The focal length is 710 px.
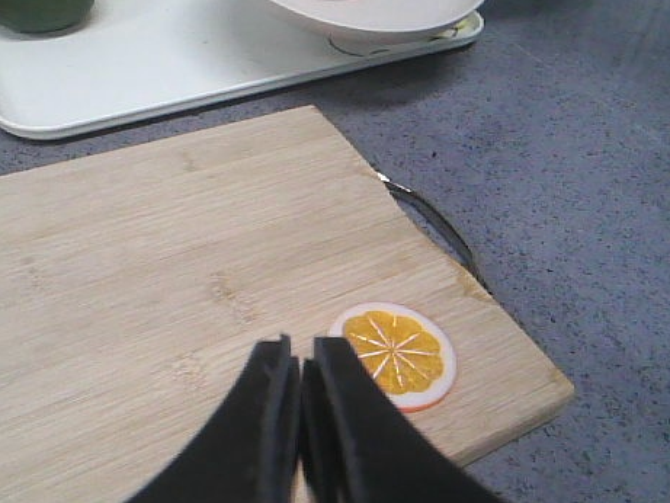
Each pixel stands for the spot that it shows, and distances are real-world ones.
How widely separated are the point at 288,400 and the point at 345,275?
0.247 metres

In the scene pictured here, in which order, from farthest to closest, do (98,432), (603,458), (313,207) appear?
(313,207), (603,458), (98,432)

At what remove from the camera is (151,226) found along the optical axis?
1.182 ft

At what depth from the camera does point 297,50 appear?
0.526 m

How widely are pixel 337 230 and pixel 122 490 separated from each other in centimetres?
16.9

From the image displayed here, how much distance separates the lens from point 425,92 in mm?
511

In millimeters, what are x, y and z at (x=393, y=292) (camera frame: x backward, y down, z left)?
(-349, 20, -28)

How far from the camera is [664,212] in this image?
444mm

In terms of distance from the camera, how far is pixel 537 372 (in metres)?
0.325

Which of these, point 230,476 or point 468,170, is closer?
point 230,476

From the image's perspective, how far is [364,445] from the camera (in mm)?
86

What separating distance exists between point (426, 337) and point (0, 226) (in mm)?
214

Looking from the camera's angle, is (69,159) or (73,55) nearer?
(69,159)

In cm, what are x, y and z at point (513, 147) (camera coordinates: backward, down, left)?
(-47.6, -6.9, -11.8)

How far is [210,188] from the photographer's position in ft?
1.268

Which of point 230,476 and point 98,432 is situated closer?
point 230,476

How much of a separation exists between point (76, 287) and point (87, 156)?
0.098m

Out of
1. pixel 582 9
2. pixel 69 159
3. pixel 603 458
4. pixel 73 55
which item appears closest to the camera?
pixel 603 458

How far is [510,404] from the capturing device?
312 mm

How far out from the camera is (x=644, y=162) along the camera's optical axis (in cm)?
48.0

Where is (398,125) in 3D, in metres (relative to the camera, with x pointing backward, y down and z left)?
(-0.478, -0.085, -0.043)

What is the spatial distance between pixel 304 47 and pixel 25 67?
0.198 m

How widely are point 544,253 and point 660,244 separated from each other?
0.072 m
